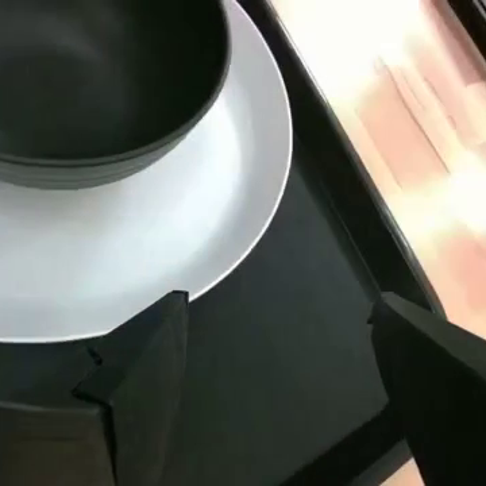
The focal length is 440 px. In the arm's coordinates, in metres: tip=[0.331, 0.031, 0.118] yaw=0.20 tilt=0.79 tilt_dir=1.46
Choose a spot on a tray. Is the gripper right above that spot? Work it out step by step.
Tray: at (265, 393)
Spot straight below the gripper: (194, 370)
Error right in the picture ≈ 0.040 m
Error up in the picture ≈ -0.011 m
Picture right, in the arm's axes = (cos(yaw), sin(yaw)) = (cos(0.20), sin(0.20)) = (0.980, 0.199)
Picture up, in the arm's axes = (-sin(yaw), cos(yaw)) = (-0.199, 0.980)
Move = error right · picture right + error up · picture up = 0.040 · (0.980, 0.199) + (-0.011) · (-0.199, 0.980) = (0.041, -0.003) m
Target = tip + move = (0.331, 0.031) + (0.041, -0.003) = (0.372, 0.028) m
Length of the move = √(0.041² + (-0.003)²) = 0.041 m
Lined up (within 0.02 m)? 0.041 ≥ 0.02, so no
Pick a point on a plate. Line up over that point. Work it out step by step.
Plate: at (50, 257)
Spot straight below the gripper: (194, 370)
Error right in the picture ≈ -0.076 m
Error up in the picture ≈ 0.050 m
Picture right, in the arm's axes = (cos(yaw), sin(yaw)) = (cos(0.20), sin(0.20)) = (0.980, 0.199)
Picture up, in the arm's axes = (-sin(yaw), cos(yaw)) = (-0.199, 0.980)
Move = error right · picture right + error up · picture up = -0.076 · (0.980, 0.199) + 0.050 · (-0.199, 0.980) = (-0.084, 0.034) m
Target = tip + move = (0.331, 0.031) + (-0.084, 0.034) = (0.247, 0.065) m
Length of the move = √((-0.084)² + 0.034²) = 0.091 m
Lined up to begin with (within 0.02 m)? 0.091 ≥ 0.02, so no
